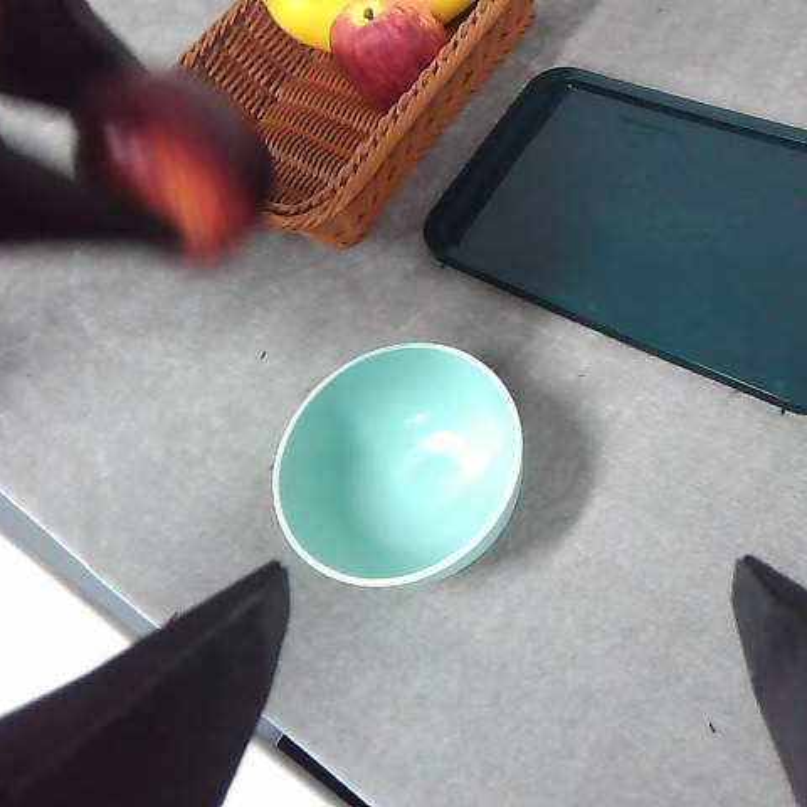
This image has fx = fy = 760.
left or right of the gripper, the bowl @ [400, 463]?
Left.

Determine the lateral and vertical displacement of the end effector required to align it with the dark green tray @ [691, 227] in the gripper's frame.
Right by 4.0 in, then up by 0.3 in.

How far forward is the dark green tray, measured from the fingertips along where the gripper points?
Approx. 13.1 in.

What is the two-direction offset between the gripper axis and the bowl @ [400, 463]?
Left by 2.4 in, then down by 4.2 in.

